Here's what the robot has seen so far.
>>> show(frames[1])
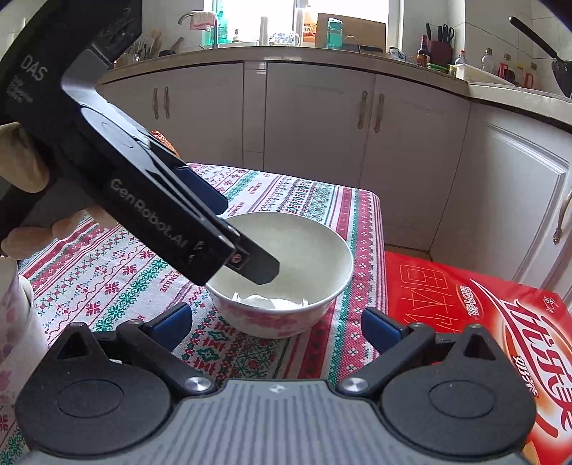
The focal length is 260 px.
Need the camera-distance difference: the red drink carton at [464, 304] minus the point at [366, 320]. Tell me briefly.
About 9.8 centimetres.
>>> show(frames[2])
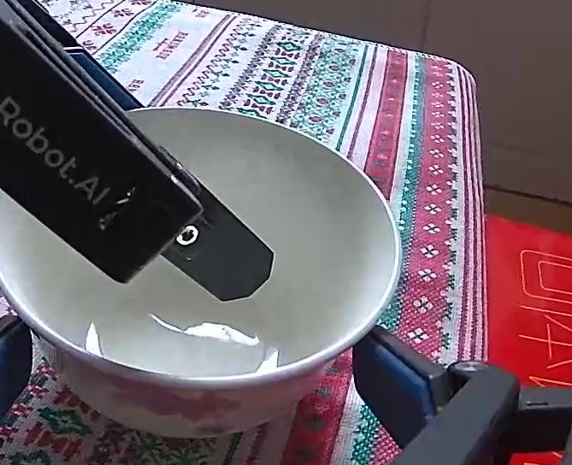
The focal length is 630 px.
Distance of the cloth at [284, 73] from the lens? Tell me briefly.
Somewhere near 36.5 centimetres.
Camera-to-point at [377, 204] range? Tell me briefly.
17.3 centimetres, roughly.
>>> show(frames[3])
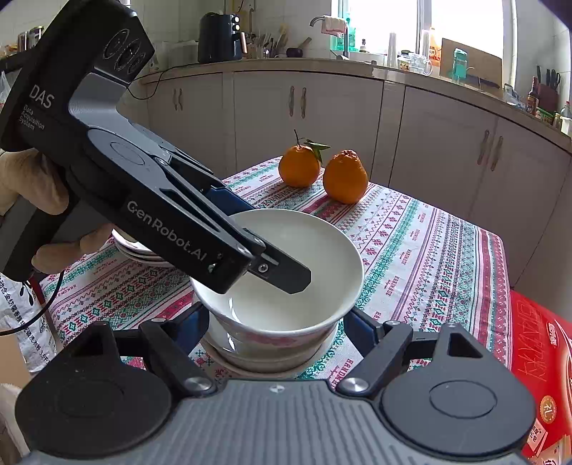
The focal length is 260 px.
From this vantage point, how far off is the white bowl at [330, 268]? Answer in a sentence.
It's 17.5 centimetres away.
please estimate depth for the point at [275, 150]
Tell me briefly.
126.5 centimetres.
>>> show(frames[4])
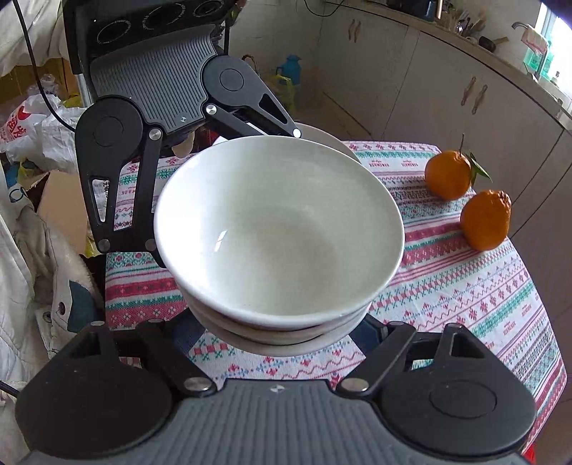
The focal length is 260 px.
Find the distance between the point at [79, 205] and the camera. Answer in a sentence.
That's 60.3 centimetres.
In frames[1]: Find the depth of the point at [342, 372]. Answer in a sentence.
That's 15.9 centimetres.
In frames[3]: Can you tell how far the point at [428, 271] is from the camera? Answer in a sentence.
Its depth is about 32.5 centimetres.
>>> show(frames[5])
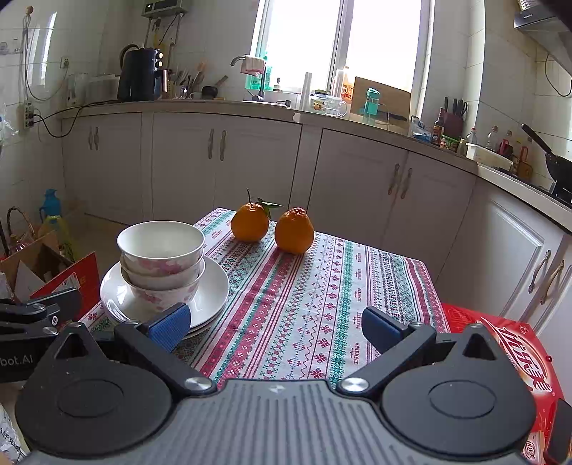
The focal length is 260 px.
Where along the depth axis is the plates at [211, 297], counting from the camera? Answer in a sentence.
That's 36.4 centimetres.
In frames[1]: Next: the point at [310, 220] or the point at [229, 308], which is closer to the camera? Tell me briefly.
The point at [229, 308].
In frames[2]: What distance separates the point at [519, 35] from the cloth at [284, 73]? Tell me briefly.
Estimated: 70.9 centimetres.
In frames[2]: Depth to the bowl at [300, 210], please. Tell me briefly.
Close to 18.7 centimetres.
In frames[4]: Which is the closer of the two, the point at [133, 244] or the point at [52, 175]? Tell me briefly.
Going with the point at [133, 244].
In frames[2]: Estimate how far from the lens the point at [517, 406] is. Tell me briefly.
10.0 centimetres from the camera.
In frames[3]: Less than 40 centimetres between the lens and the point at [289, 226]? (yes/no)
yes
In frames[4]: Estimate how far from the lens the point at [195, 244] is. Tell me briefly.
About 12.1 centimetres.
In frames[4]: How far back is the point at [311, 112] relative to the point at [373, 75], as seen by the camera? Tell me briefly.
Approximately 46.7 centimetres.
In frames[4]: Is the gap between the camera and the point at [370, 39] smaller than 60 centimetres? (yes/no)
no
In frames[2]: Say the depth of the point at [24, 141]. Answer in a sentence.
It's roughly 8.0 centimetres from the lens.
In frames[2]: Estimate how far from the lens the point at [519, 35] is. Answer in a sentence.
That's 92.8 centimetres.
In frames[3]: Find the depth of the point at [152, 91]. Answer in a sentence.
The point at [152, 91] sits about 147.1 centimetres away.
